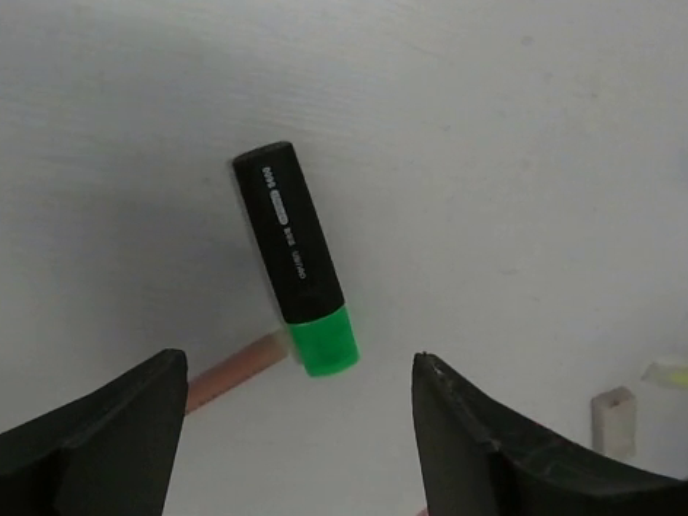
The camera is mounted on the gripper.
**the surface at (279, 401) or the highlighter at pixel (293, 260) nearer to camera**
The highlighter at pixel (293, 260)

**What's the range from the camera to the surface at (363, 181)?**
239 mm

**Distance of the surface at (328, 35) from the lens?**
211 mm

**What's the distance from my viewpoint to the surface at (70, 276)?**
226 mm

